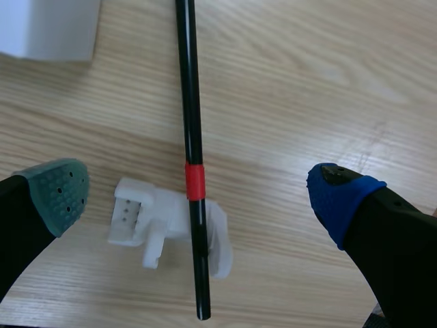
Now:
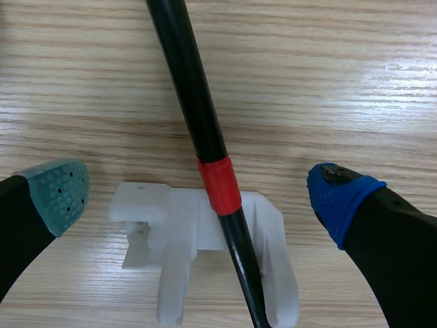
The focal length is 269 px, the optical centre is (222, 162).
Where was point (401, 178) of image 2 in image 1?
[300, 205]
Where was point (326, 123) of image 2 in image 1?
[259, 161]
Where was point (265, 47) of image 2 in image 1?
[232, 112]
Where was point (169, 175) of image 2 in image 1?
[156, 179]
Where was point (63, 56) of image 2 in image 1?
[115, 90]
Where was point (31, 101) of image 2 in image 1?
[81, 111]
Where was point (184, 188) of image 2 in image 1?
[164, 189]
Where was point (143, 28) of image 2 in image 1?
[168, 87]
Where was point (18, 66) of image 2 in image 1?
[84, 89]
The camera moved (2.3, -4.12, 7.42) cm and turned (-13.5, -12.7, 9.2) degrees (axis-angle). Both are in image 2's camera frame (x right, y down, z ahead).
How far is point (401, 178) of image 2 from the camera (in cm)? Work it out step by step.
Same point in image 1: (300, 205)
Lens distortion: small
With the camera's turn undone = (300, 205) rotated by (13.5, 12.7, -9.2) degrees = (371, 123)
Parallax in y = 123 − 178 = -55 px
Pixels from centre = 123 − 162 = -39 px
Depth = (focal length × move down − pixels from centre × move ahead) ÷ parallax = (269 × (-4.12) − (-39) × 7.42) ÷ (-55) = (-1108.28 − (-289.38)) ÷ (-55) = -818.9 ÷ (-55) = 14.9 cm
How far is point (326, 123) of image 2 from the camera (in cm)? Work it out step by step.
Same point in image 1: (259, 161)
Lens distortion: small
With the camera's turn undone = (259, 161) rotated by (13.5, 12.7, -9.2) degrees = (319, 83)
Parallax in y = 83 − 123 = -40 px
Pixels from centre = 83 − 162 = -79 px
Depth = (focal length × move down − pixels from centre × move ahead) ÷ parallax = (269 × (-4.12) − (-79) × 7.42) ÷ (-40) = (-1108.28 − (-586.18)) ÷ (-40) = -522.1 ÷ (-40) = 13.1 cm
